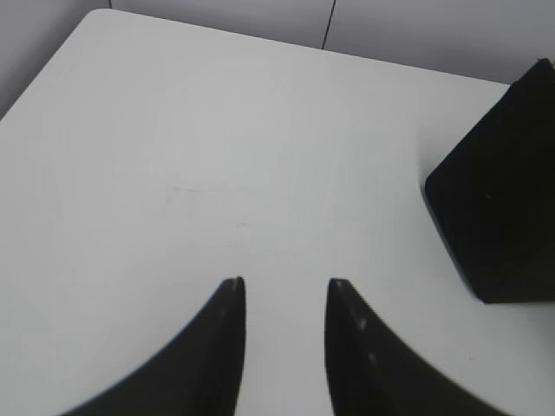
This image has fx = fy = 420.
The range from the camera to the bag near (498, 208) is 36.1 centimetres.
To line the gripper up with the bag near (498, 208), it needs to move 18.0 centimetres right.
